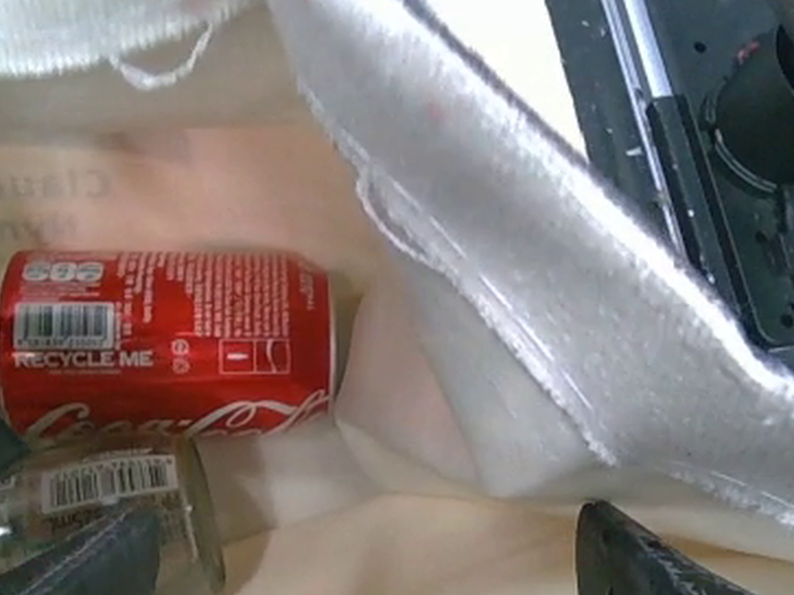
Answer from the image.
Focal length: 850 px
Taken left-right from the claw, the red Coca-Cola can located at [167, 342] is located 7.0 centimeters to the left.
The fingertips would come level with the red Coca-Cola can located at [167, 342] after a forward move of 11.2 centimeters.
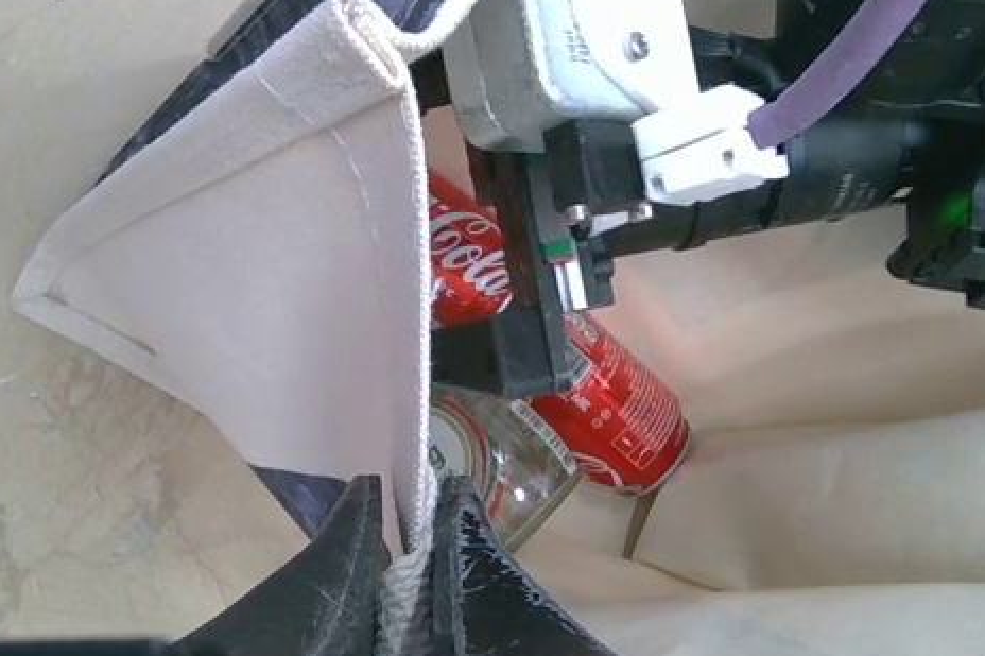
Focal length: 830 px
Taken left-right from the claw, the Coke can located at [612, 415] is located 8.2 centimeters to the right.
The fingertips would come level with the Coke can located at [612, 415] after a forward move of 17.0 centimeters.
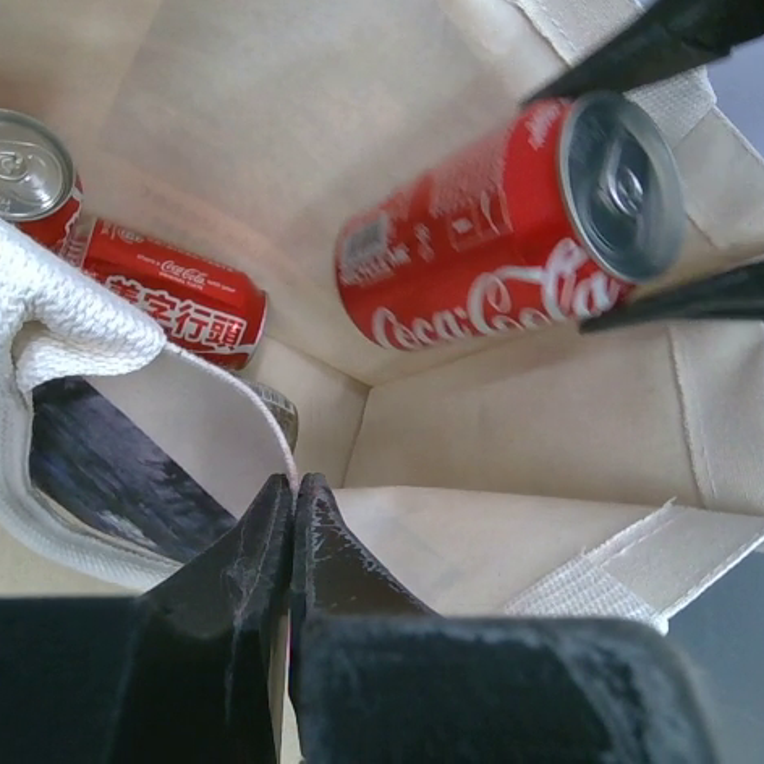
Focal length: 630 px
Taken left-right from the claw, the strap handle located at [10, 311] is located 5.1 centimeters to the left.
